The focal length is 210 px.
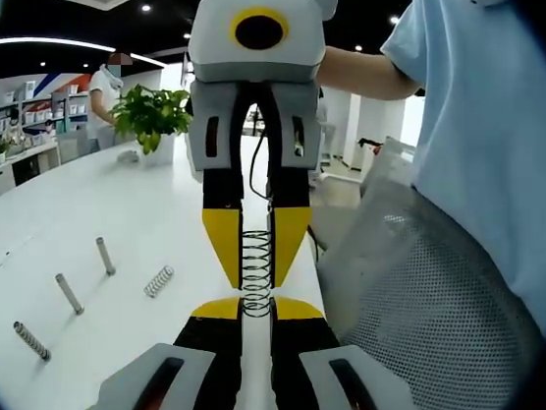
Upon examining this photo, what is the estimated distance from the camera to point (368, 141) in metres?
3.83

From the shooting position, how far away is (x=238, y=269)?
109mm

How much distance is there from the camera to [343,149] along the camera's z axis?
4817 mm

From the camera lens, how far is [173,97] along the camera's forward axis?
0.61 metres

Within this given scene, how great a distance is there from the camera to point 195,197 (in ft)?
1.62

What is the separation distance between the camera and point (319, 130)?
12.0 centimetres

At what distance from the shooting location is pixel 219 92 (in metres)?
0.11

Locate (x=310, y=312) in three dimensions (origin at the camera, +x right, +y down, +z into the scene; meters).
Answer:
(0.018, 0.048, 0.084)

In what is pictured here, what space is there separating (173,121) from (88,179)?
39.0cm

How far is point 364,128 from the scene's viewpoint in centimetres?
430.0

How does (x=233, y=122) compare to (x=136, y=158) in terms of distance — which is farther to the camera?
(x=136, y=158)

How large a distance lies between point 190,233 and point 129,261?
0.12m

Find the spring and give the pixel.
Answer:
[256,268]

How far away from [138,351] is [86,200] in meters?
0.48

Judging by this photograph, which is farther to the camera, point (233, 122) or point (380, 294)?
point (380, 294)

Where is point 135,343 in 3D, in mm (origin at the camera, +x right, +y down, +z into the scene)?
(-139, 145, 142)

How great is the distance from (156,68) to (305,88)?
669.2cm
